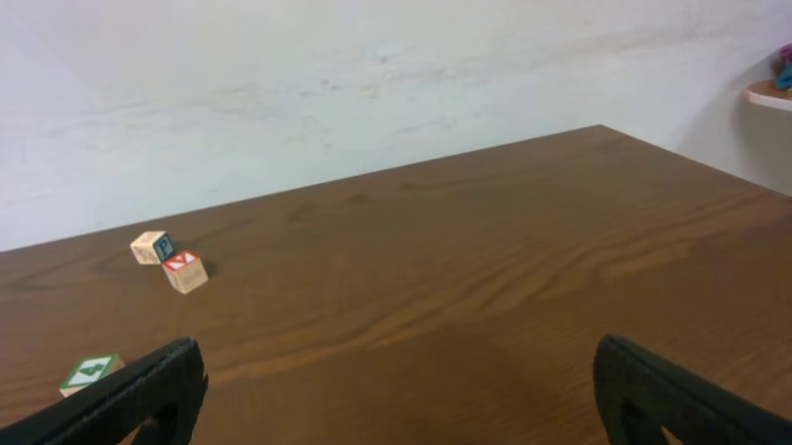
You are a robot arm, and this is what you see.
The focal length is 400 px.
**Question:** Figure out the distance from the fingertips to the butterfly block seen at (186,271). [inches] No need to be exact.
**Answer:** 15 inches

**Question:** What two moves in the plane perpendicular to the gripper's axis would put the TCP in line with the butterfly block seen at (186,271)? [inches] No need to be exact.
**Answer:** 9 inches to the left and 6 inches down

